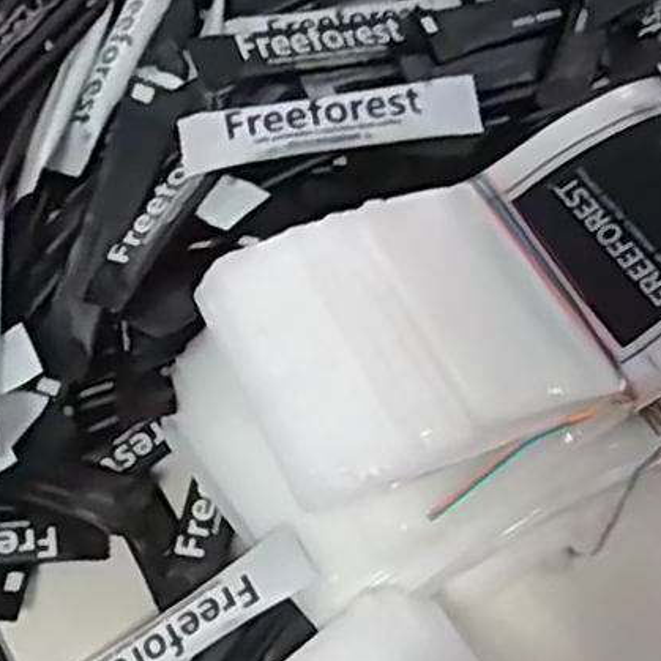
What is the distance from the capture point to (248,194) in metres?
0.392

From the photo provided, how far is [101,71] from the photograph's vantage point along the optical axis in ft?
1.365

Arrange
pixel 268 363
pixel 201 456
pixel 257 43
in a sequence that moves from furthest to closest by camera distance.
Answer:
pixel 257 43, pixel 201 456, pixel 268 363

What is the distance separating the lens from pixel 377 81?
43.3 centimetres

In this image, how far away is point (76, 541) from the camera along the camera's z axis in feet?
1.280

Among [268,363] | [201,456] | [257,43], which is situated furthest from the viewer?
[257,43]

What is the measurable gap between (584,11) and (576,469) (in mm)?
218

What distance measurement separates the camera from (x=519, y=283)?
37.2 cm

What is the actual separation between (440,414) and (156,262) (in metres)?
0.128

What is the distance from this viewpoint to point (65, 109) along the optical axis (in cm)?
41.0

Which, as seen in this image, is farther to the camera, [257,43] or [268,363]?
[257,43]

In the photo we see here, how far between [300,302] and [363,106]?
3.93 inches

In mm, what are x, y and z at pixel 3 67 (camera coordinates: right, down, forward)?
(-131, -104, 401)

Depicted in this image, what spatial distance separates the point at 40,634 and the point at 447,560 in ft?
0.541

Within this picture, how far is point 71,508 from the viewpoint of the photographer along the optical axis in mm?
386

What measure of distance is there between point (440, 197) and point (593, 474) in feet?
0.409

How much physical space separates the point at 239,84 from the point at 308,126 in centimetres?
4.7

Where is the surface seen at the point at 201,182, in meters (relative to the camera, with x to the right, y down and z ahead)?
(-0.051, -0.057, 0.390)

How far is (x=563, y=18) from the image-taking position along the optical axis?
465mm

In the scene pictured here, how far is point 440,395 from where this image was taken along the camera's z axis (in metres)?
0.328

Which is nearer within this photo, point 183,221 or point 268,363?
point 268,363

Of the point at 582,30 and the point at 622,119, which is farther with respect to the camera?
the point at 582,30

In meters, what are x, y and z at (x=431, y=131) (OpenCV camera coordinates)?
(0.040, -0.079, 0.399)
